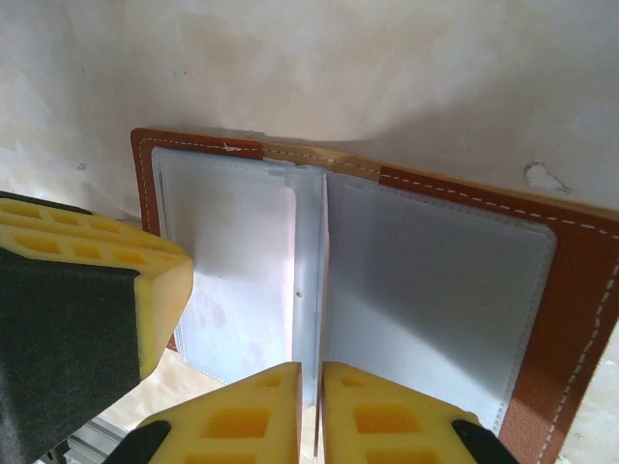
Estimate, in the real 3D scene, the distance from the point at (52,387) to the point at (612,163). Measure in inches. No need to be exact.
6 inches or so.
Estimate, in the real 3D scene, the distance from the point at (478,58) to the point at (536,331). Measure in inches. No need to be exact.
3 inches or so.
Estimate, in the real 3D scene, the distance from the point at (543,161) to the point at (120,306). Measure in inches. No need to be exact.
4 inches or so.
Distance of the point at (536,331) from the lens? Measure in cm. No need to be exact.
It's about 10 centimetres away.
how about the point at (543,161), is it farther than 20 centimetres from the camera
no
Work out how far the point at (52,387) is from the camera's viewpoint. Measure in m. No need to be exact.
Roughly 0.09 metres.
